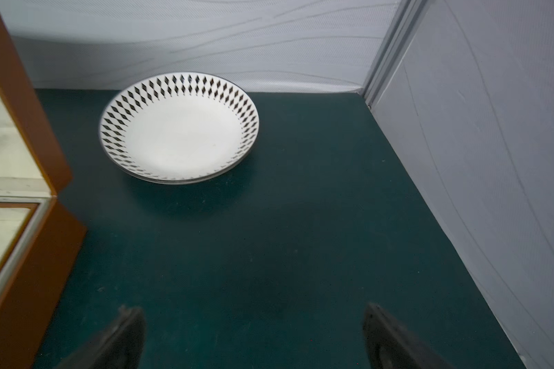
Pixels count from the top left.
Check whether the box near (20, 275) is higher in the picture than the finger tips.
Yes.
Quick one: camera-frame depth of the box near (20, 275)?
It's roughly 17.3 cm from the lens.
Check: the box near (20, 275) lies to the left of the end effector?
yes
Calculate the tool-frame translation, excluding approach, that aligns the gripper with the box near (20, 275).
Go 17.3 cm left and 4.3 cm down.
